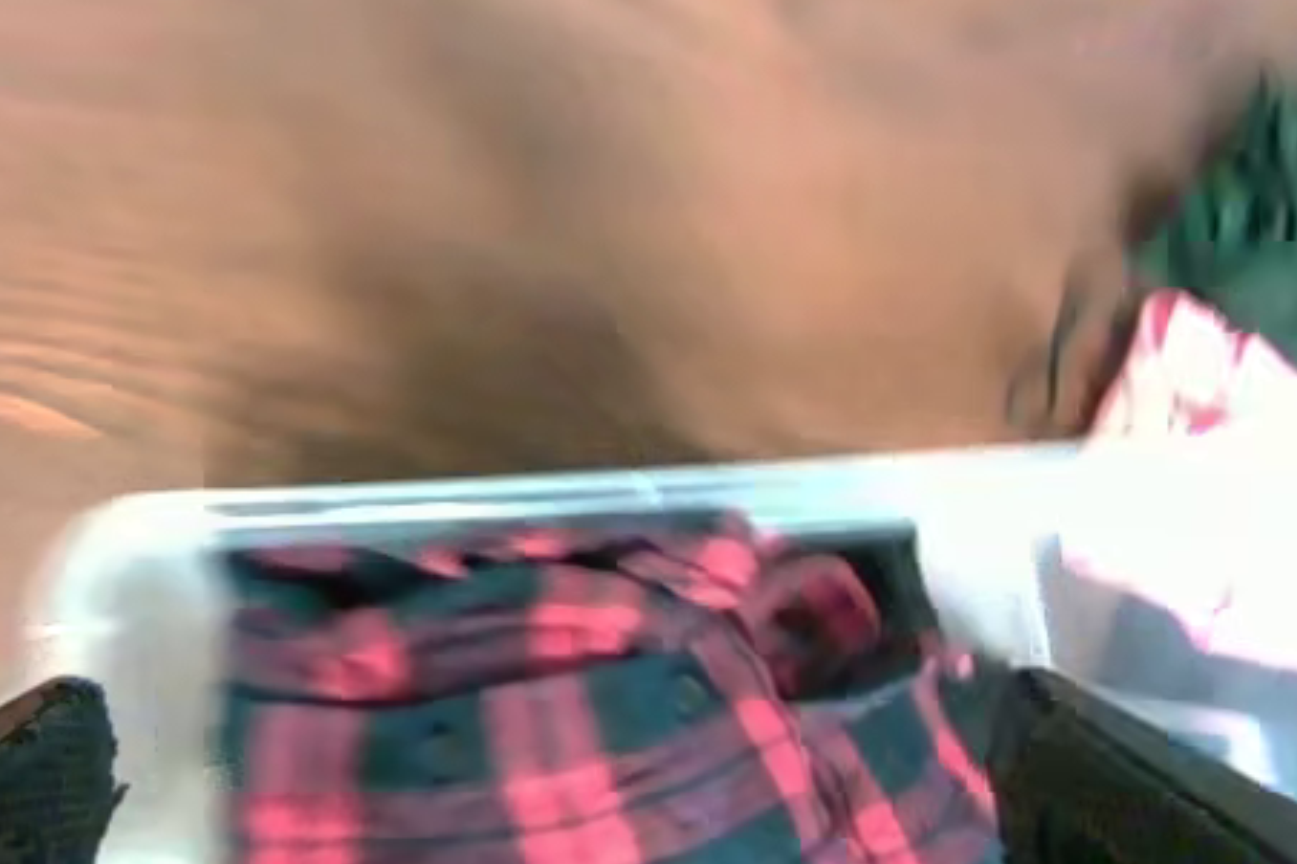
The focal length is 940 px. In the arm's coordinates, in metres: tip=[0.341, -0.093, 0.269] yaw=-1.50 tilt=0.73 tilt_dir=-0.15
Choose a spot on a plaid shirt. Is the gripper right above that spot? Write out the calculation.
Plaid shirt: pixel (583, 733)
Going straight down, the gripper lands at: (403, 667)
Error right in the picture ≈ 0.049 m
Error up in the picture ≈ -0.017 m
Picture right, in the arm's axes = (cos(yaw), sin(yaw)) = (cos(-1.50), sin(-1.50)) = (0.071, -0.997)
Picture up, in the arm's axes = (-sin(yaw), cos(yaw)) = (0.997, 0.071)
Move = error right × picture right + error up × picture up = 0.049 × (0.071, -0.997) + (-0.017) × (0.997, 0.071) = (-0.013, -0.050) m
Goal = tip + move = (0.341, -0.093) + (-0.013, -0.050) = (0.328, -0.143) m
Distance to move = √((-0.013)² + (-0.050)²) = 0.052 m
Lined up (within 0.02 m)? 0.052 ≥ 0.02, so no
